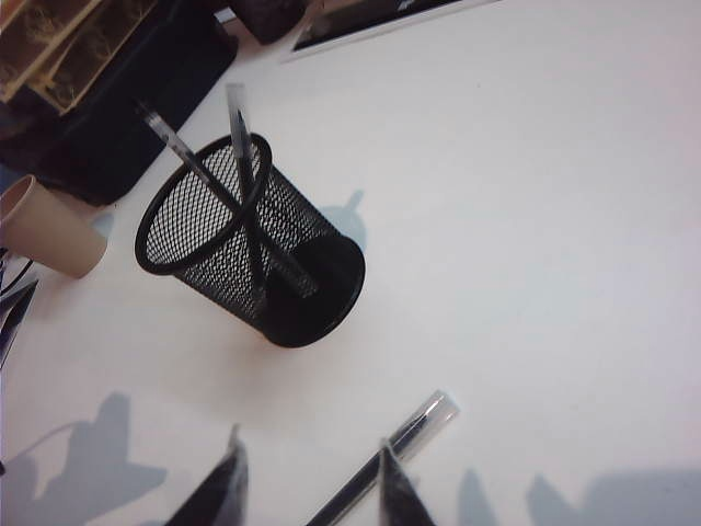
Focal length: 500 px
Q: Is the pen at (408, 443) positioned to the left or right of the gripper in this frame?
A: Right, as far as I can tell.
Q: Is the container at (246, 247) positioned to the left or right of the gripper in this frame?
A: Left, as far as I can tell.
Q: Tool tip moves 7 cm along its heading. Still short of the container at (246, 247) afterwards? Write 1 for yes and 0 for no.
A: 1
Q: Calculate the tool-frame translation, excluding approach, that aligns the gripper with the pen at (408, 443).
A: To center the pen at (408, 443) on the tool axis, the gripper moves 1.2 in to the right and 4.2 in down.
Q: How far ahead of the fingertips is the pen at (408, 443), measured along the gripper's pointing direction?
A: 3.5 in or so.
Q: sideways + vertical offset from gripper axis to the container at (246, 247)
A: Go 1.9 in to the left and 1.5 in down.
